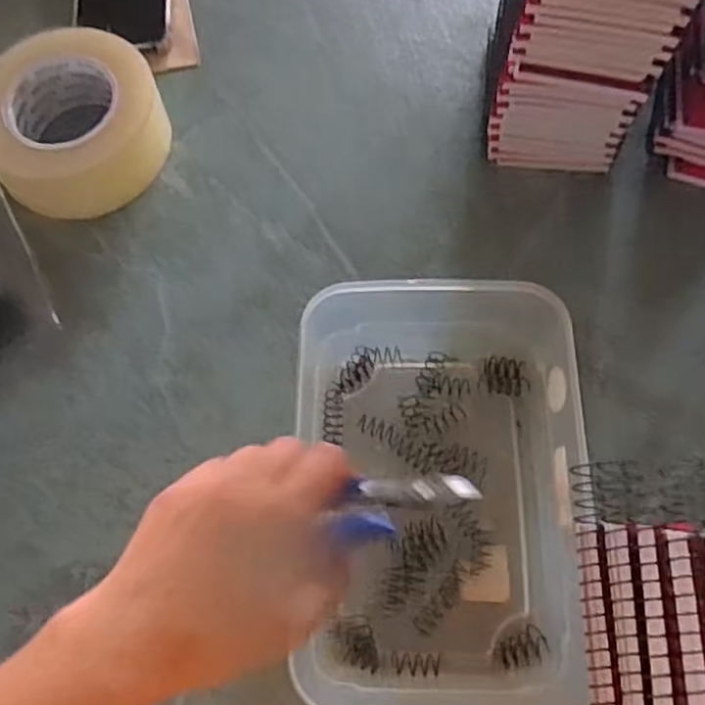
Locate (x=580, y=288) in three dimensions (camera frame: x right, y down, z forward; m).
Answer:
(0.161, -0.045, 0.495)

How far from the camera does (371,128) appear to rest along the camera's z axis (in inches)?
21.60

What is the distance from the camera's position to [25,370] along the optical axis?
0.473m

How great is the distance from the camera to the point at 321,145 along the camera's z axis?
541 mm

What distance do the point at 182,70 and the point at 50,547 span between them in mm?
384

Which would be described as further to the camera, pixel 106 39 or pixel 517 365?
pixel 106 39

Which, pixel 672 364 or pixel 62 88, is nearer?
pixel 672 364

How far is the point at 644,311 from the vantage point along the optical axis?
1.610ft

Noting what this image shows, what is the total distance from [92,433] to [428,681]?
0.262 meters

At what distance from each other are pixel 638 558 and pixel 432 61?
450mm

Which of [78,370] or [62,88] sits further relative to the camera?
[62,88]

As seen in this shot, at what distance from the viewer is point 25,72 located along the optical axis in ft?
1.662

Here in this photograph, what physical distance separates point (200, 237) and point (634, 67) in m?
0.307

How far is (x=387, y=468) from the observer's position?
425 millimetres

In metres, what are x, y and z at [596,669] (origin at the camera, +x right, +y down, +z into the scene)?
(0.093, 0.121, 0.266)

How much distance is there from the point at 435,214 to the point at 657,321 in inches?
6.80

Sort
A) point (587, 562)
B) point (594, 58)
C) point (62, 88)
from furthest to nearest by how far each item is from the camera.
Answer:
point (62, 88)
point (594, 58)
point (587, 562)

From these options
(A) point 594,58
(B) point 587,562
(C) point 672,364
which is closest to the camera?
(B) point 587,562

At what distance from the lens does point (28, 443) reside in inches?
17.91

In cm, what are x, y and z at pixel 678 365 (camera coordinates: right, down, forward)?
(21.8, 0.9, 47.1)

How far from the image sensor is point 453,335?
459 mm

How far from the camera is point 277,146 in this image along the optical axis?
53.9 centimetres

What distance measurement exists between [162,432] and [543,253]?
29.6 cm
